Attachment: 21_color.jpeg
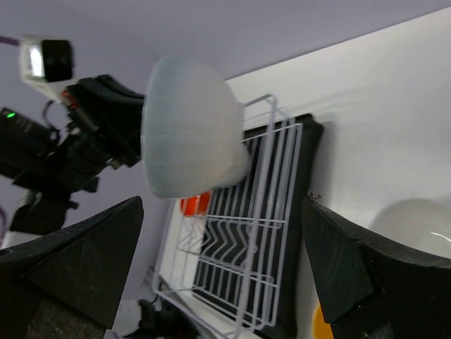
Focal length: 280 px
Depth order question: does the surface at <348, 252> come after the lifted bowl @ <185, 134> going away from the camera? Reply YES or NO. NO
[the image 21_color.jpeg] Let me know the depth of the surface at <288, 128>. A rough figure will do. Around 56 centimetres.
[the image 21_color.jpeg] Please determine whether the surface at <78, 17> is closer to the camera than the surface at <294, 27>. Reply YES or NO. NO
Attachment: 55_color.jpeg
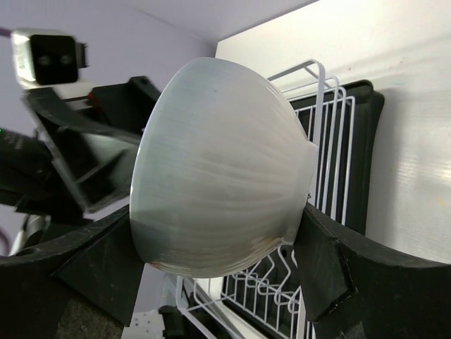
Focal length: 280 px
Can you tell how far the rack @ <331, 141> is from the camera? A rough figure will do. The camera is 40 centimetres from the rack @ <331, 141>.
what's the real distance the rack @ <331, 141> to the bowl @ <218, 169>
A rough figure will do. Best guess: 33 centimetres.
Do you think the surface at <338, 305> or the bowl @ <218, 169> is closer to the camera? the surface at <338, 305>
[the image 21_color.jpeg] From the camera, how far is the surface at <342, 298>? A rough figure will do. It's about 9 centimetres away.
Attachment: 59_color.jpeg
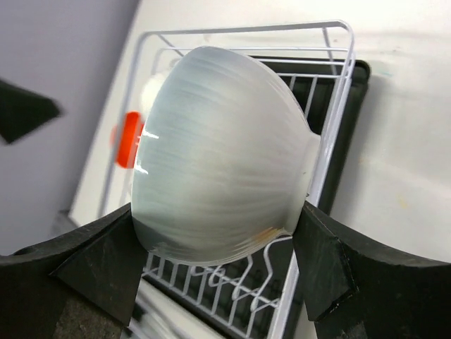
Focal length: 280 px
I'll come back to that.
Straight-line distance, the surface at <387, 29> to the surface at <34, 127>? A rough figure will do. About 43 centimetres, straight-line.
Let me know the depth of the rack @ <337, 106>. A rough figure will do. Close to 28 centimetres.
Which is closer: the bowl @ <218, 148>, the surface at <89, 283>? Should be the surface at <89, 283>.
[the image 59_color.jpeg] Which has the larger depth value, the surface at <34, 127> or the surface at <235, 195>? The surface at <34, 127> is farther.
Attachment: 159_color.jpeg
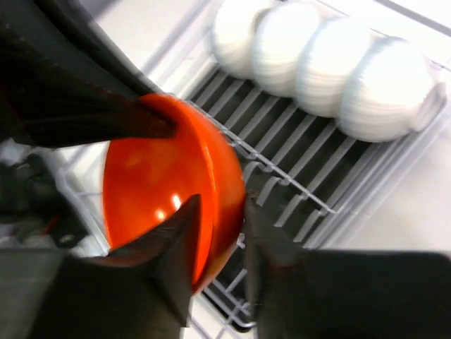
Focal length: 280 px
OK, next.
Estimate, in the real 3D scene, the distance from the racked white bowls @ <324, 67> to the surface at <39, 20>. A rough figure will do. ~26 centimetres
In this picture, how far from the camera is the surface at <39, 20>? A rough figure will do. Maybe 11 centimetres.
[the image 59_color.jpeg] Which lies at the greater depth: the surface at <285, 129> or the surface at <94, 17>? The surface at <94, 17> lies farther out.
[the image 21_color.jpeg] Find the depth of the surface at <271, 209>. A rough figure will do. Close to 53 centimetres.
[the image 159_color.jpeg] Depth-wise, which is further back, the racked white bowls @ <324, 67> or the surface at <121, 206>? Probably the racked white bowls @ <324, 67>.
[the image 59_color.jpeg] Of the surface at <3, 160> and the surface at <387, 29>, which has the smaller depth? The surface at <387, 29> is nearer the lens.
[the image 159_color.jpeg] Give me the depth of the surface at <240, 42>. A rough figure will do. Roughly 35 centimetres from the viewpoint.
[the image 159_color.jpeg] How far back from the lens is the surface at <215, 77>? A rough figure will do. Close to 43 centimetres.
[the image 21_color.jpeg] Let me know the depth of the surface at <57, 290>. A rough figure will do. 8 centimetres or so.
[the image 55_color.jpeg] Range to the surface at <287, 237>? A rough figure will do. The depth is 12 centimetres.
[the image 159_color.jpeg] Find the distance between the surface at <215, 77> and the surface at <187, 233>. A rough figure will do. It comes to 37 centimetres.
